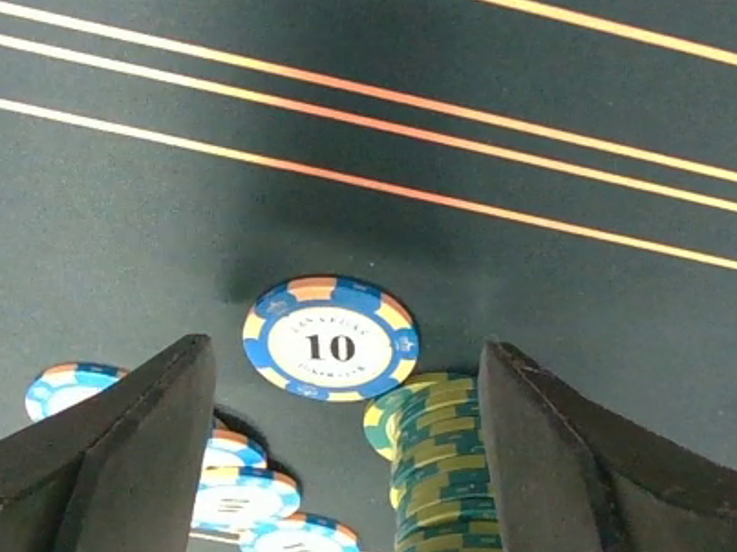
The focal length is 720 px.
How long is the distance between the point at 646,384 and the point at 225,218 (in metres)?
0.105

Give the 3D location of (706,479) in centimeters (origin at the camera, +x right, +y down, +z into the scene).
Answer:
(3.6, 2.2, 7.8)

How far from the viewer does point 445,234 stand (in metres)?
0.142

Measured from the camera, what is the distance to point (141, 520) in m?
0.100

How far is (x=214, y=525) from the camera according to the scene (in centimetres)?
22.9

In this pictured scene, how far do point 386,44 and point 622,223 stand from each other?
58 mm

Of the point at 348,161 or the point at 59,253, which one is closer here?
the point at 348,161

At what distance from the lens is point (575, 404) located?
0.344ft

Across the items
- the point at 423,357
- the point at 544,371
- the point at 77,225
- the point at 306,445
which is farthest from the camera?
the point at 306,445

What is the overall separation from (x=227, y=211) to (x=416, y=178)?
1.49 inches

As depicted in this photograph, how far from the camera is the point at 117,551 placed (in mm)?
91

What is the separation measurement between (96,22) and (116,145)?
0.079 feet

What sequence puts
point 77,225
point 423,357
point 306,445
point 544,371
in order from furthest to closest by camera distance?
1. point 306,445
2. point 423,357
3. point 77,225
4. point 544,371

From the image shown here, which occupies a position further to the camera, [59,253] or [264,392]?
[264,392]

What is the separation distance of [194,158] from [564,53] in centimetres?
6.8

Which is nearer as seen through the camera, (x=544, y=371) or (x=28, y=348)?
(x=544, y=371)

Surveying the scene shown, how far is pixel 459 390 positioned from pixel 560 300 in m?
0.033

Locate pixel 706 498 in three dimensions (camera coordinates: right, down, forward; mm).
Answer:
(32, 21, 69)

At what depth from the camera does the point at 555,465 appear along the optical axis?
95 millimetres

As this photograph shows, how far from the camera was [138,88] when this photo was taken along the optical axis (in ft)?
0.405

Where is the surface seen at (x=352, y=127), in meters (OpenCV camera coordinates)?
(-0.003, -0.026, 0.127)

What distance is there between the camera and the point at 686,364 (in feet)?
0.542

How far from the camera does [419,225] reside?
14.1 cm
